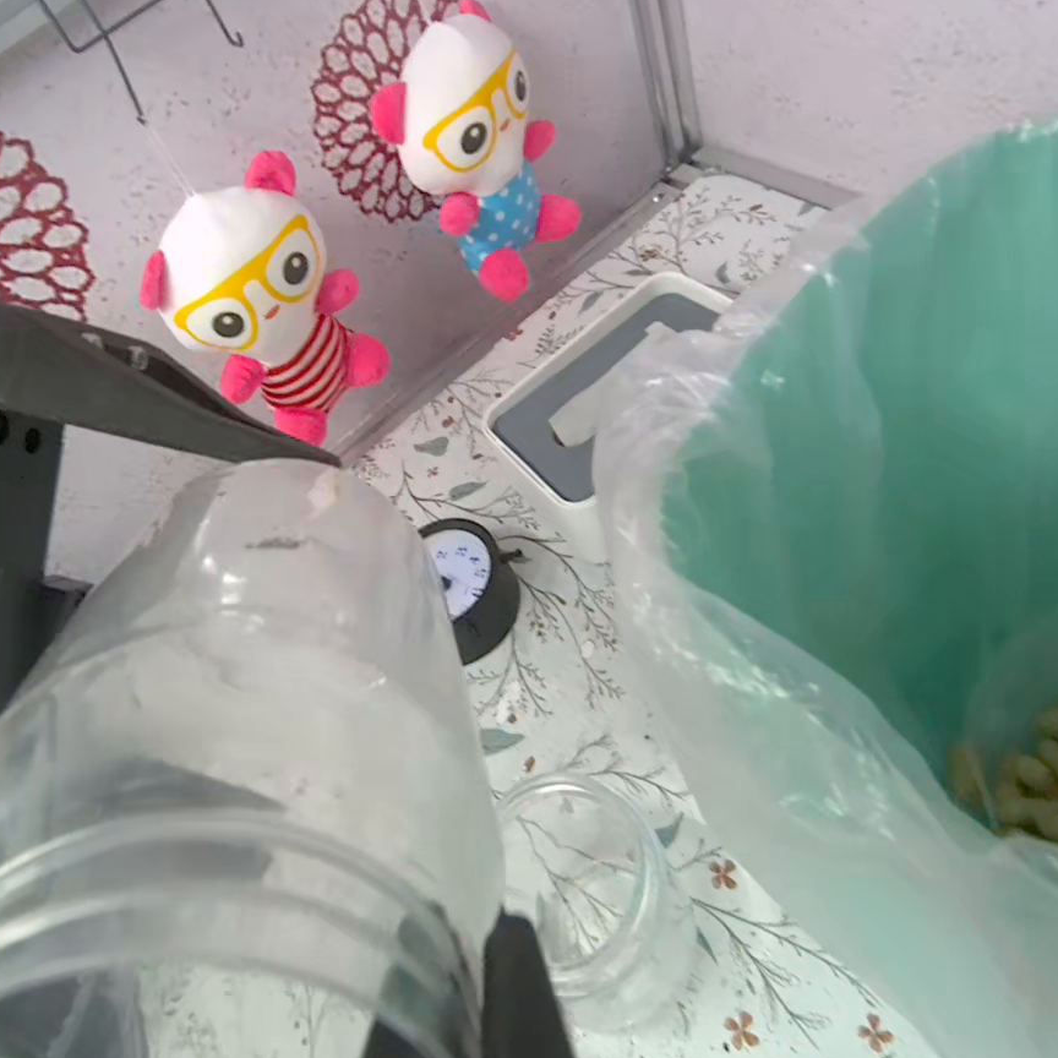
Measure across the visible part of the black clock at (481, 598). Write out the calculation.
Physical size ~ 8.5 cm
Edges: (456, 519), (497, 646)
Apparent size = sqrt((497 - 456)**2 + (646 - 519)**2) = 133 px
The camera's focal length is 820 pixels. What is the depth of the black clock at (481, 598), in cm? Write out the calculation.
Depth = focal length * physical size / apparent size = 820 * 8.5 / 133 = 52.4 cm
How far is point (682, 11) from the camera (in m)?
0.72
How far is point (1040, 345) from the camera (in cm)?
29.9
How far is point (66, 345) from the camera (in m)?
0.18
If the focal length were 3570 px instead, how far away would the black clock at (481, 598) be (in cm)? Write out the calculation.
Depth = focal length * physical size / apparent size = 3570 * 8.5 / 133 = 228.2 cm
